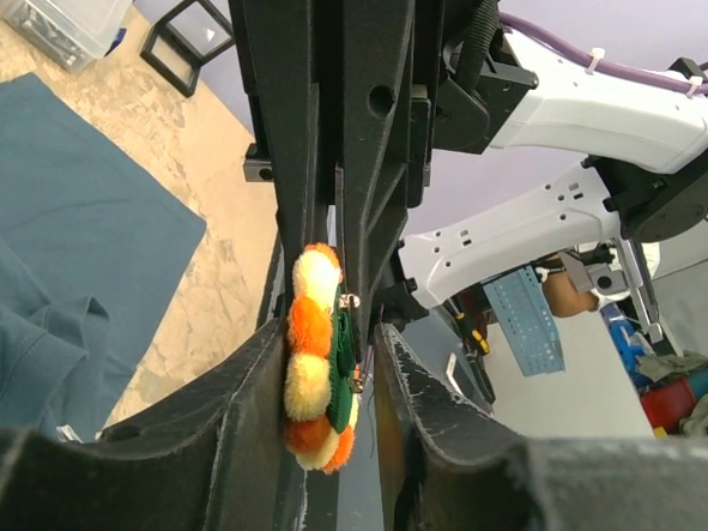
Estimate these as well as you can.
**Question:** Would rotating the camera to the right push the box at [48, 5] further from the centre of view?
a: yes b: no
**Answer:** a

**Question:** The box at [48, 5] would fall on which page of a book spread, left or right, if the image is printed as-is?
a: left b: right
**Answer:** a

